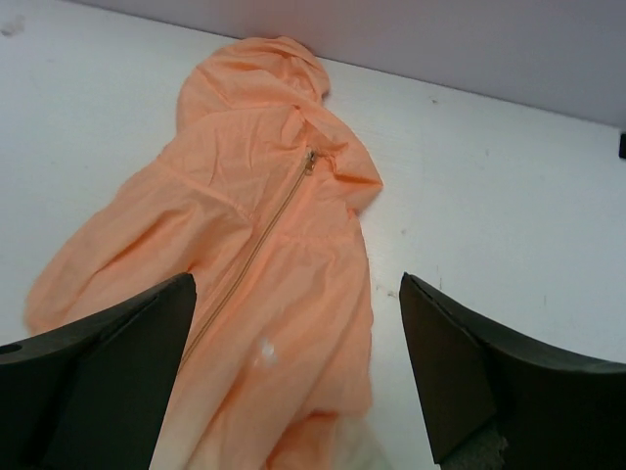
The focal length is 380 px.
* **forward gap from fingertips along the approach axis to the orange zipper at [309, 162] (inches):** 9
